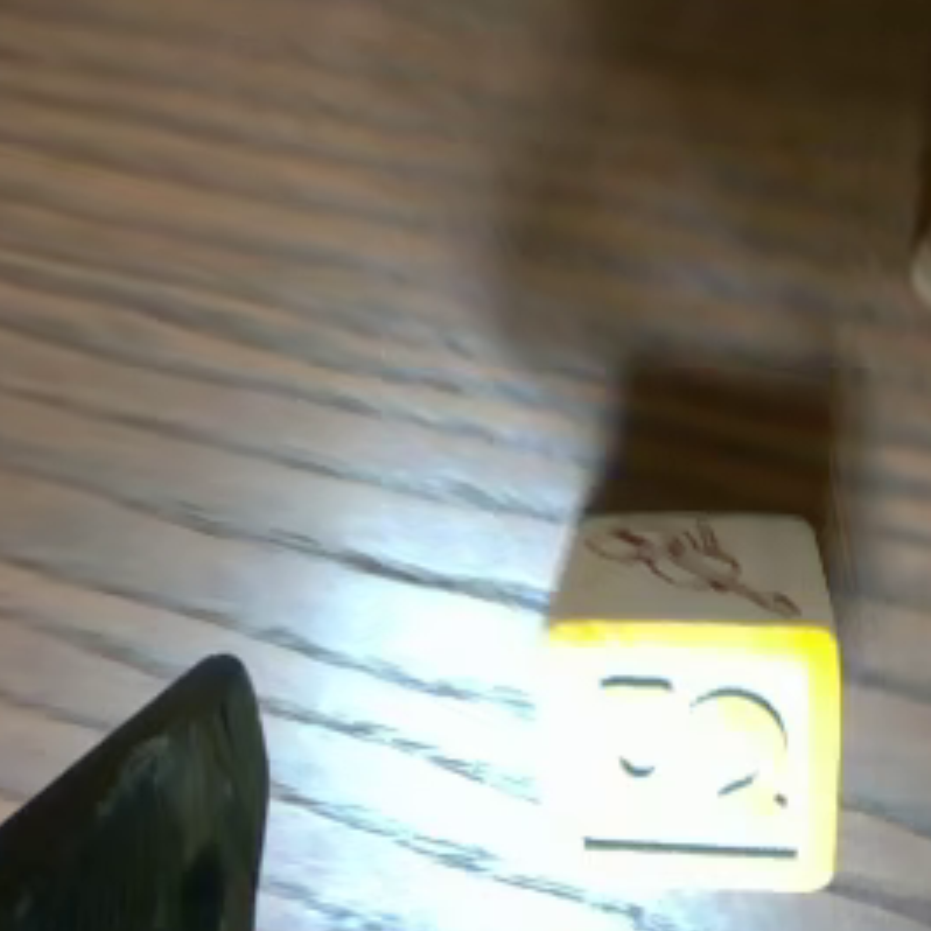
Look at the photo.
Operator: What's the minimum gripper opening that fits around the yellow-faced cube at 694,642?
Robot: 3.0 cm.
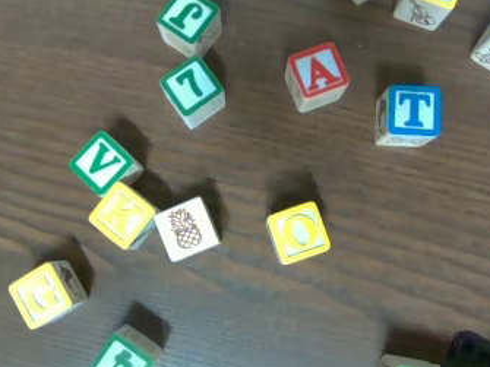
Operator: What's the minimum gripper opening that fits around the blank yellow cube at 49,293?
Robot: 3.9 cm.
